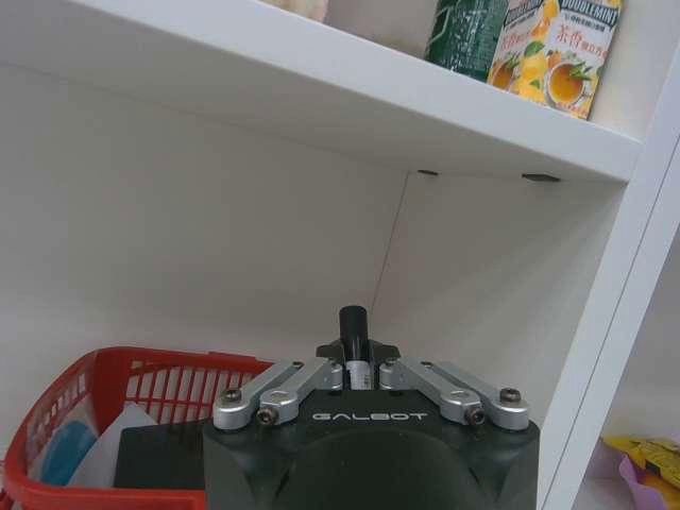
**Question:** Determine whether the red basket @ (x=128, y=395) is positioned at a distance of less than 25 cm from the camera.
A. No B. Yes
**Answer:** A

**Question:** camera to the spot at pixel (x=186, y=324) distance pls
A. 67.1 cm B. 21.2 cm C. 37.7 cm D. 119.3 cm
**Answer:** C

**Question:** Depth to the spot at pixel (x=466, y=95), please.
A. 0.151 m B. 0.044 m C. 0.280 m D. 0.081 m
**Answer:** A

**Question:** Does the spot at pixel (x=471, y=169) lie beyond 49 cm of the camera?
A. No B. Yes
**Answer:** A

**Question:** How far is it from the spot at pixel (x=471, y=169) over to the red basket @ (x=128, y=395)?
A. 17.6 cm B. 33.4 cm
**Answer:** B

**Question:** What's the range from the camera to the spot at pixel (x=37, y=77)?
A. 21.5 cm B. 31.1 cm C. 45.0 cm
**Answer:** B

